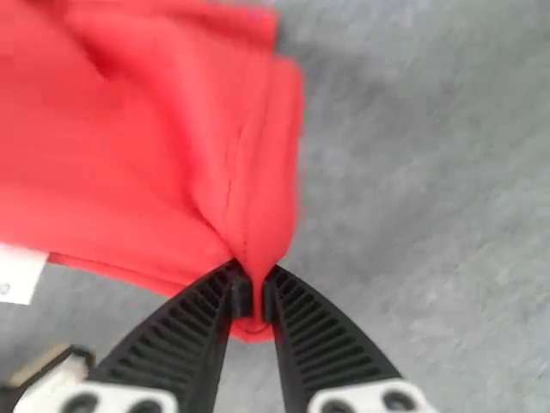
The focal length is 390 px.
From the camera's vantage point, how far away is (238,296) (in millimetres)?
119

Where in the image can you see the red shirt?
[130, 155]

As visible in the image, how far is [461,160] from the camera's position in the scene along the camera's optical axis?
233 millimetres

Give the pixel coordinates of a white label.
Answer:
(17,275)

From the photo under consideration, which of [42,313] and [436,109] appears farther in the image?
[42,313]

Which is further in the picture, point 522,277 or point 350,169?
point 522,277

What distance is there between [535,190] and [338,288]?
13.8 centimetres

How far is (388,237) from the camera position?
0.247 meters

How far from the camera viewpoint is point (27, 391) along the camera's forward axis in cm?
26.3

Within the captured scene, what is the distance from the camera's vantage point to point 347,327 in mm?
98

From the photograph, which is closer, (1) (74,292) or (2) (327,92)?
(2) (327,92)

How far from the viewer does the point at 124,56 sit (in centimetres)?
18.4

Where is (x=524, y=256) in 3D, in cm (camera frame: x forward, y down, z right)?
(25.6, 3.3, 15.9)

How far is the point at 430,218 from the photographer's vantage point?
0.802 feet

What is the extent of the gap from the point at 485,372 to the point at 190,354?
27.9cm

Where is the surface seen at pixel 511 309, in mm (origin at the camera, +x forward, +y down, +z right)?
(270, 71, 159)

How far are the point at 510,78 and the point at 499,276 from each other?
0.127 metres

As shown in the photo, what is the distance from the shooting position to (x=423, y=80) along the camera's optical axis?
216mm
